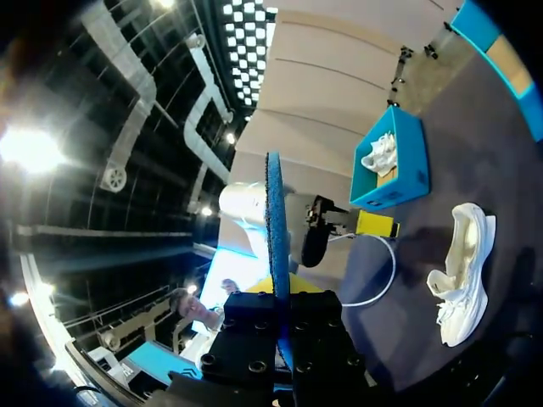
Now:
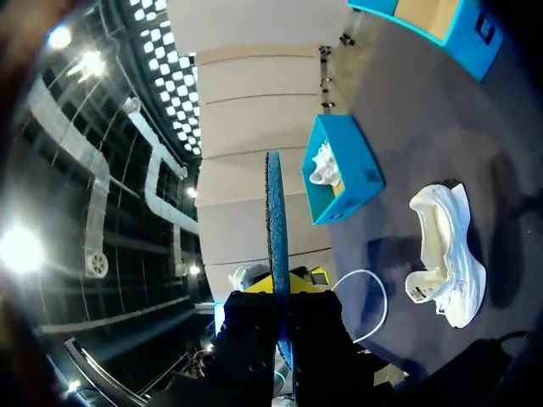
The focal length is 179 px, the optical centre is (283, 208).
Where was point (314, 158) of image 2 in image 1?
[372, 143]
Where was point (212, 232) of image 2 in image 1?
[243, 180]
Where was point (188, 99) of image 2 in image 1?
[255, 51]
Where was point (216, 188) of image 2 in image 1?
[260, 140]
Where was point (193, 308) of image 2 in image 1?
[191, 246]
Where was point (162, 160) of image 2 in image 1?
[211, 100]
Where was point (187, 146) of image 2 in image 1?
[240, 94]
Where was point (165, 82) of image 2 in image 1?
[235, 29]
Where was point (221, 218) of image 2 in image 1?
[255, 169]
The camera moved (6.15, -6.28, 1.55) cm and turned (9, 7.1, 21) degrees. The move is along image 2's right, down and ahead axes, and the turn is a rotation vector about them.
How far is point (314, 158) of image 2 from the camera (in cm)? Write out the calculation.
Same point in image 1: (372, 143)
Lens distortion: too large to triangulate
Estimated depth ~ 72.5 cm
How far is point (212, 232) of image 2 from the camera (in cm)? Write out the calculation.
Same point in image 1: (243, 180)
Lens distortion: small
Corrected for the turn = (243, 180) rotated by (-9, -7.1, -21) degrees = (217, 228)
Shift in x = 217 - 212 = 5 px, too small to triangulate
Estimated depth ~ 189.2 cm
